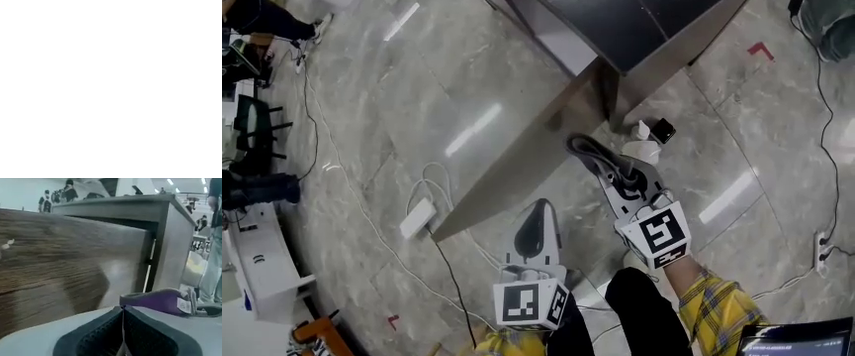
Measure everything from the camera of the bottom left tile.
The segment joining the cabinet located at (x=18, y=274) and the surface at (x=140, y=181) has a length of 411.3 cm.
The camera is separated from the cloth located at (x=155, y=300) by 16.9 cm.
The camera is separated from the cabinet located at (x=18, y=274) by 9.0 cm.
